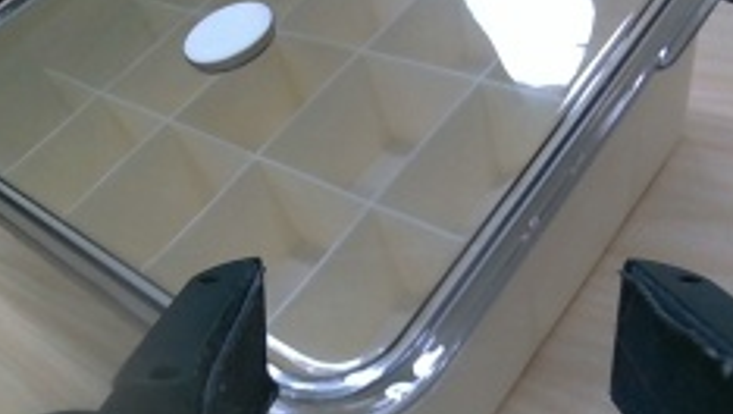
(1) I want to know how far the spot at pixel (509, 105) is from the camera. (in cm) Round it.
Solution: roughly 24 cm
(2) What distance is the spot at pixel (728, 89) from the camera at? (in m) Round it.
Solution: roughly 0.27 m
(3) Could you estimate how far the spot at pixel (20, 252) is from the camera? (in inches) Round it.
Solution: roughly 13 in
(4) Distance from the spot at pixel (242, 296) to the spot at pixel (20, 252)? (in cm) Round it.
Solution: roughly 30 cm
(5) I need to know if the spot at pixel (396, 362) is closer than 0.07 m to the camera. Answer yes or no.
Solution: no
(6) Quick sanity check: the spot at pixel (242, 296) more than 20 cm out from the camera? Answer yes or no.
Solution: no
